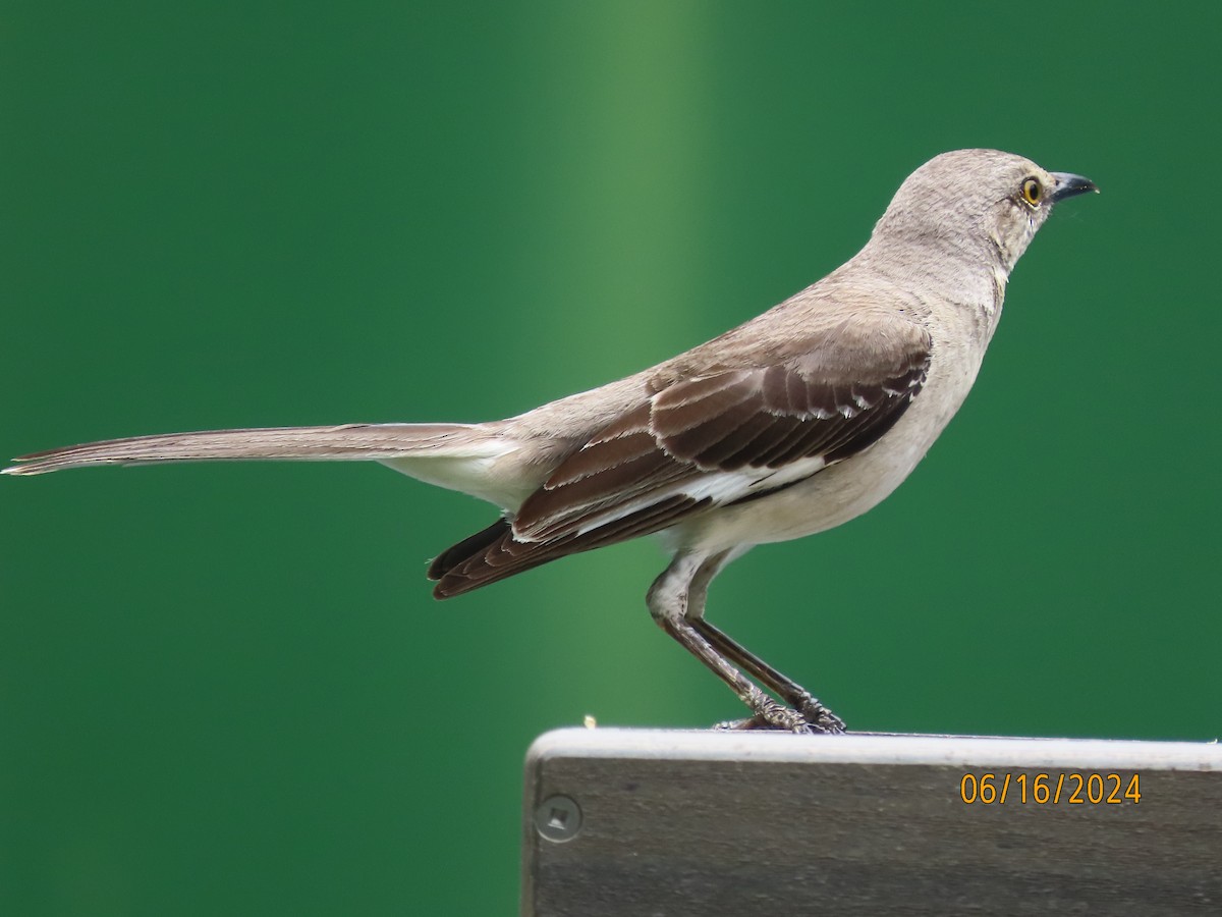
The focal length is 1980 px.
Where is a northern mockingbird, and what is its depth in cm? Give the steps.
Location: (715, 421)
Edge pixels: (11, 472), (1089, 185)
Apparent size = √((1089 − 11)² + (472 − 185)²) = 1116 px
True size ≈ 22.5 cm
Depth = focal length × true size ÷ apparent size = 1980 × 22.5 ÷ 1116 = 39.9 cm
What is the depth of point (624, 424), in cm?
40.0
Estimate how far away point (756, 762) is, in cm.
30.8
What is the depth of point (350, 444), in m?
0.389
